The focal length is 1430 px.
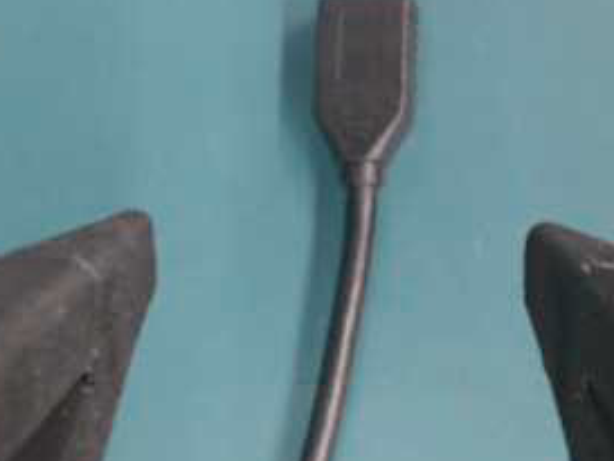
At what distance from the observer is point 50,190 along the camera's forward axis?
11.47 inches

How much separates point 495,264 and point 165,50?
0.08 meters

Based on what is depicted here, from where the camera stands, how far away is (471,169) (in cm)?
28.6

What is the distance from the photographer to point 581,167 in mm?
285

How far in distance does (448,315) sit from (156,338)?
5.8 centimetres

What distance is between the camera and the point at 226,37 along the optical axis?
29.3cm

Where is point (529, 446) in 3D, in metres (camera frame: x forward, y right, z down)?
(0.280, 0.043, 0.042)

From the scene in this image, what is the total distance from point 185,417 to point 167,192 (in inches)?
1.78

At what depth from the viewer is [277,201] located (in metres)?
0.29

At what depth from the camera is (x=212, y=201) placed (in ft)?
0.95

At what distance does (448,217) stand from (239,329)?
4.7 centimetres

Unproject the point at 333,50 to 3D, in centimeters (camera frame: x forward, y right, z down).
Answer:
(27.6, 0.5, -3.5)

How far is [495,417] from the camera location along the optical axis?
281 mm

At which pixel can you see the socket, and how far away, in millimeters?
[367,68], 274 millimeters

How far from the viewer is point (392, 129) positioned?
273 mm
